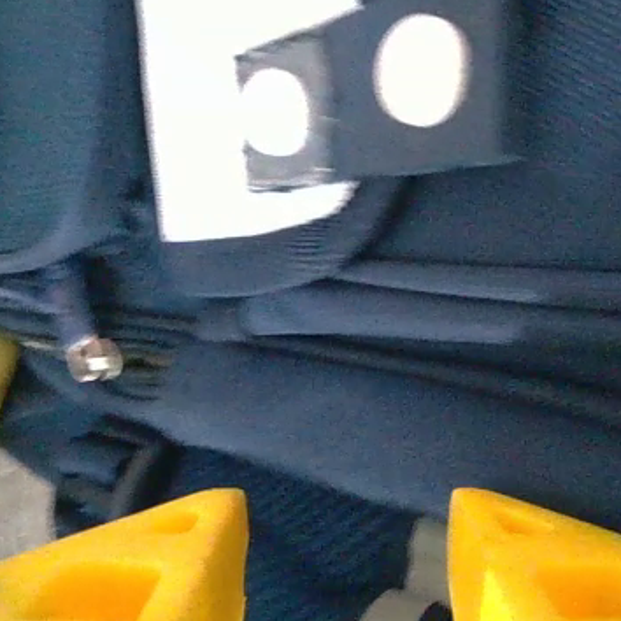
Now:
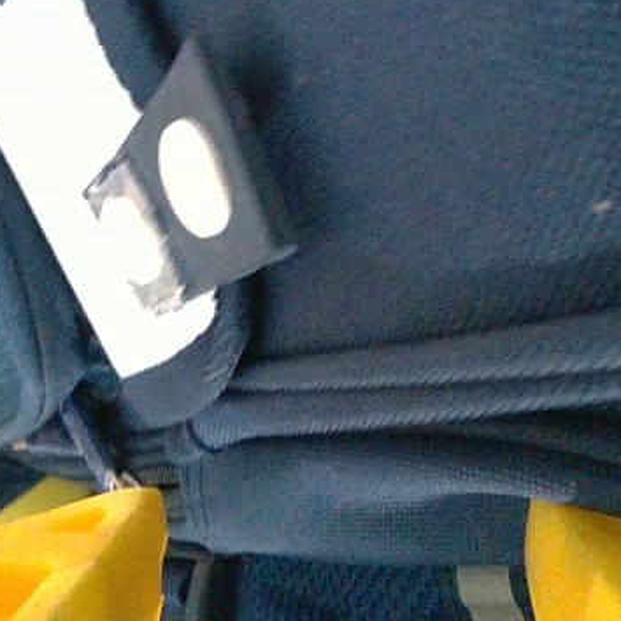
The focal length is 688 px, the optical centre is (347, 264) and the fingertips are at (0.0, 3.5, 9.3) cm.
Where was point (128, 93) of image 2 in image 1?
out of view
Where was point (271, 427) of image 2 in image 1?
[353, 326]
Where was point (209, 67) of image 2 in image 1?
out of view
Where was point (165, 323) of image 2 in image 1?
[265, 201]
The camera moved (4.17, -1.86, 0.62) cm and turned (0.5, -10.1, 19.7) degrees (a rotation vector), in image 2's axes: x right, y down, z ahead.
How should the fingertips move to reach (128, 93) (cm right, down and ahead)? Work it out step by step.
Match in image 1: out of view, so can't triangulate
Depth ≈ 10.4 cm
Right of the camera = (x - centre x) · depth / focal length = (128 - 347) · 10.4 / 688 = -3.3 cm
Down from the camera = (y - centre y) · depth / focal length = (93 - 264) · 10.4 / 688 = -2.6 cm
From the fingertips = (right, down, depth) - fingertips = (-3.3, -2.6, 10.4) - (0.0, 3.5, 9.3) = (-3.3, -6.1, 1.1) cm
Between the fingers? no
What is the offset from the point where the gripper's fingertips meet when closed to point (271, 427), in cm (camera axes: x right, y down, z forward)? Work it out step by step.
Match in image 1: (353, 326)
Lens distortion: small
Without the rotation = (353, 326) rotated by (-0.5, 10.1, -19.7) degrees = (496, 306)
Disparity in x = 496 - 271 = 225 px
Pixels from centre = 496 - 347 = 149 px
Depth = (focal length · move right - pixels from centre · move ahead) / disparity = (688 · 4.17 - 149 · 0.62) / 225 = (2868.96 - 92.38) / 225 = 2776.58 / 225 = 12.3 cm
Right of the camera = (x - centre x) · depth / focal length = (271 - 347) · 12.3 / 688 = -1.4 cm
Down from the camera = (y - centre y) · depth / focal length = (427 - 264) · 12.3 / 688 = 2.9 cm
From the fingertips = (right, down, depth) - fingertips = (-1.4, 2.9, 12.3) - (0.0, 3.5, 9.3) = (-1.4, -0.6, 3.0) cm
Between the fingers? no
